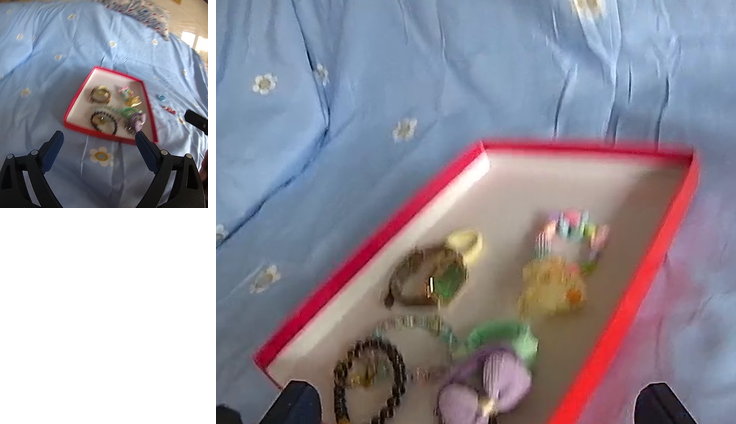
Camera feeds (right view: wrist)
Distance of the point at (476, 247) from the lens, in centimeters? 33.2
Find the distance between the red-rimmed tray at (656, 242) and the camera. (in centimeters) 24.0
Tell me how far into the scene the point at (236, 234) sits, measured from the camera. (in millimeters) 648
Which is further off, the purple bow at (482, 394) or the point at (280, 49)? point at (280, 49)
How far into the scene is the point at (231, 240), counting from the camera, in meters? 0.632
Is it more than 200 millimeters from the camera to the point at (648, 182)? yes
